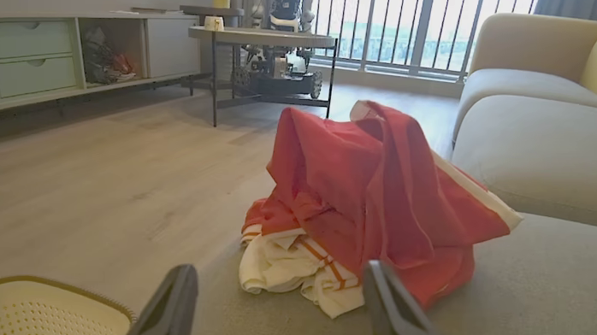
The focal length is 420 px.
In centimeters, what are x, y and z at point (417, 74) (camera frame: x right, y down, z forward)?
(110.7, -84.7, 414.3)

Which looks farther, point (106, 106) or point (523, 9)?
point (523, 9)

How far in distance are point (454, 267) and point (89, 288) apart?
92.0cm

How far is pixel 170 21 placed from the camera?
8.801 ft

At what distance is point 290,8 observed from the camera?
10.094 feet

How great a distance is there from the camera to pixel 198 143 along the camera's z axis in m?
2.020

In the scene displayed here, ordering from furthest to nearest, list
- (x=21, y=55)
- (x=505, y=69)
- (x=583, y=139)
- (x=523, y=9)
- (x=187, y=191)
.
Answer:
(x=523, y=9), (x=505, y=69), (x=21, y=55), (x=187, y=191), (x=583, y=139)

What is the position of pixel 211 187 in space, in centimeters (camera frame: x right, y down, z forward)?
(-32.1, 7.4, 154.9)

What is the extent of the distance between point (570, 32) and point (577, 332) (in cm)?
290.1

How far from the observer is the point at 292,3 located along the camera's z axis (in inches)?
120.73

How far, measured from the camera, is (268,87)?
10.152 feet

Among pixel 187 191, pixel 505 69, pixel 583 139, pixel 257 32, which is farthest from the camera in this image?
pixel 505 69

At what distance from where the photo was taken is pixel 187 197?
146.3 cm

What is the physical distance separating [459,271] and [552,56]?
9.486 ft

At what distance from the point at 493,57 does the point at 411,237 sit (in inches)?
118.50

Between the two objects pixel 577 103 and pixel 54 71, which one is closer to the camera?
pixel 577 103

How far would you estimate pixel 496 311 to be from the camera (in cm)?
31.9

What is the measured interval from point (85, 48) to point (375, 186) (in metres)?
2.604

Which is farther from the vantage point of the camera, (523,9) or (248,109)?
(523,9)

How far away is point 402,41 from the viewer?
415.7cm

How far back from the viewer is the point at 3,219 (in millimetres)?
1204

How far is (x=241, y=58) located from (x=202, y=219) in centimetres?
218.2

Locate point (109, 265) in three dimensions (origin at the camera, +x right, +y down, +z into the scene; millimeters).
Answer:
(-496, 254, 1050)
